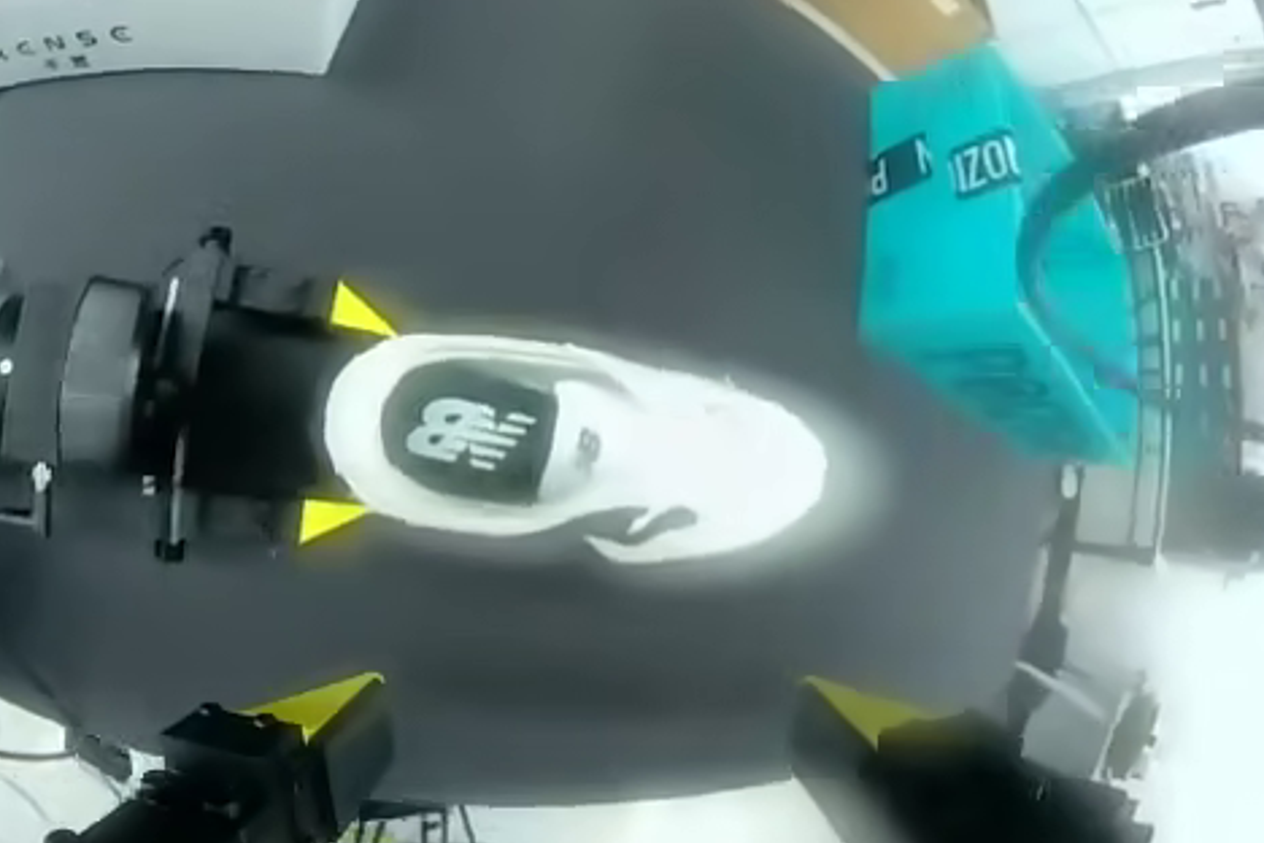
### With pixel columns counted from the left edge, is the centre column minus the teal box @ [970, 258]'s column positive or negative?
Negative

### To fix the centring error on the teal box @ [970, 258], should the camera be rotated left or right?
Right

